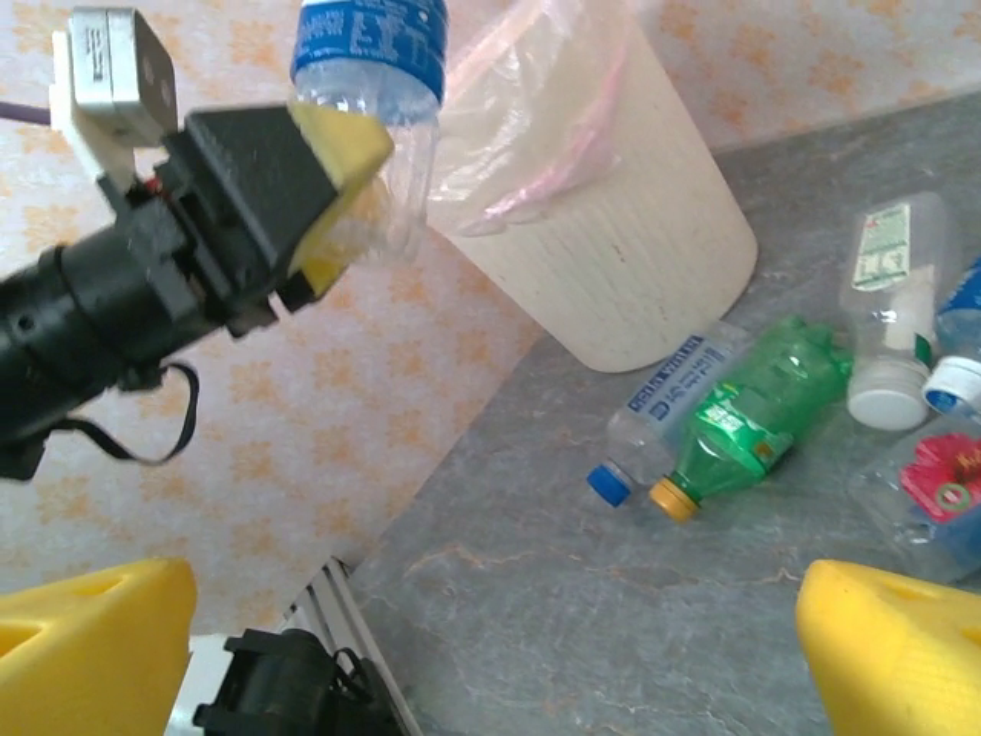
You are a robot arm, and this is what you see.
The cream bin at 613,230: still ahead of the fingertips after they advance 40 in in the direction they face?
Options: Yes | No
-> No
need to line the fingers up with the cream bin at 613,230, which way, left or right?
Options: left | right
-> right
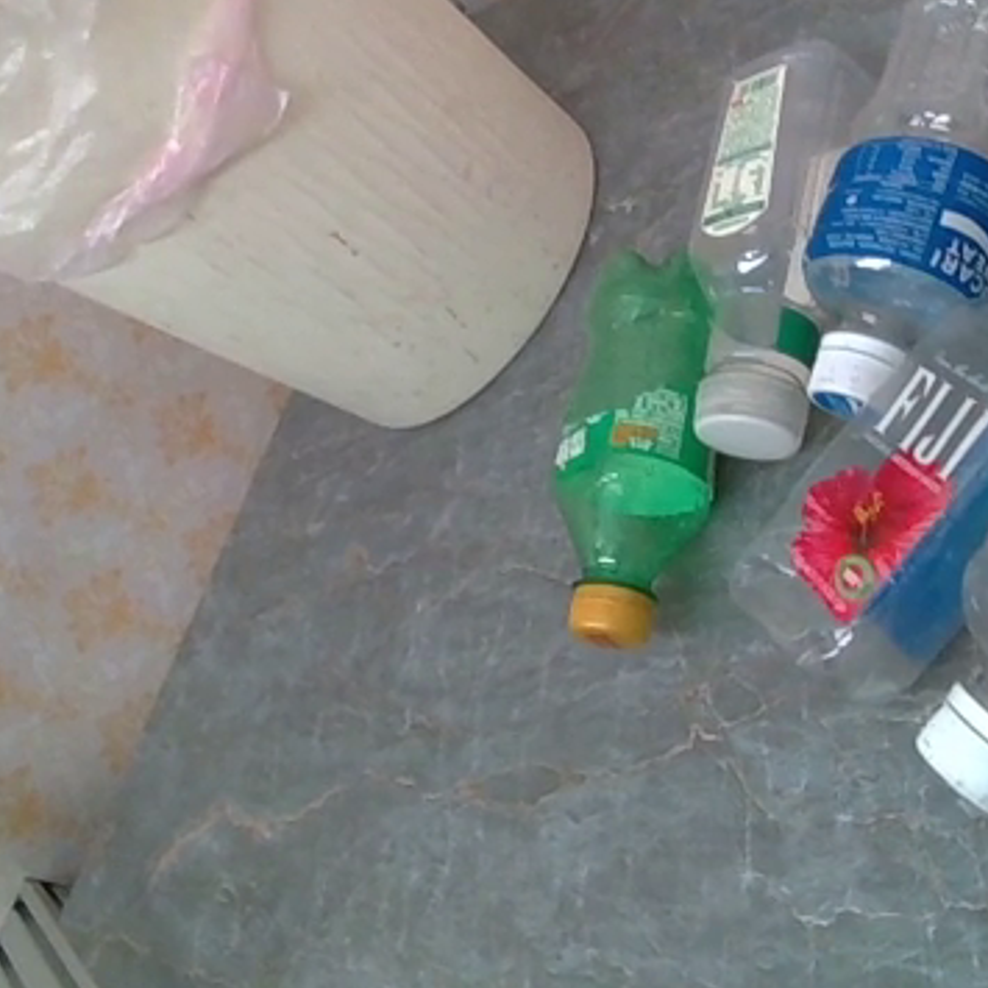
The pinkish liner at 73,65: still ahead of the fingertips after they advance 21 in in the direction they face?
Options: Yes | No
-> No
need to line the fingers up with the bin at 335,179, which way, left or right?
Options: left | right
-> left
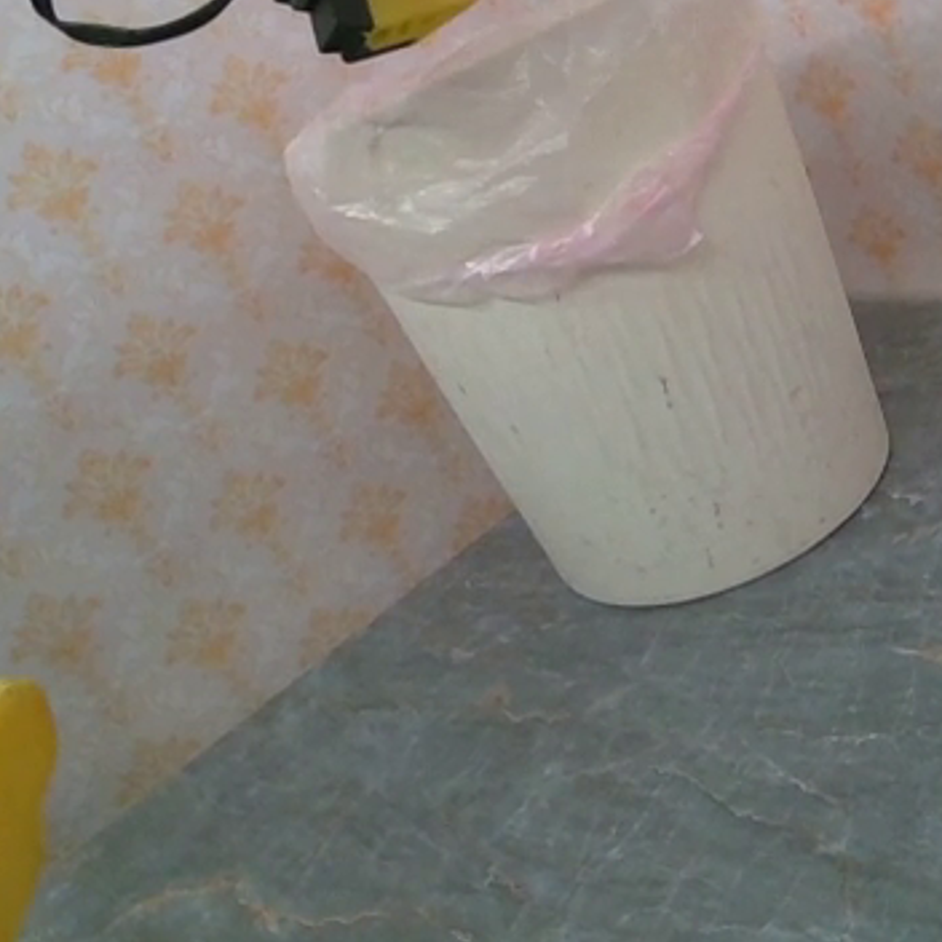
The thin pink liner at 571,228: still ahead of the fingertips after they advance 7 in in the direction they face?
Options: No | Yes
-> Yes
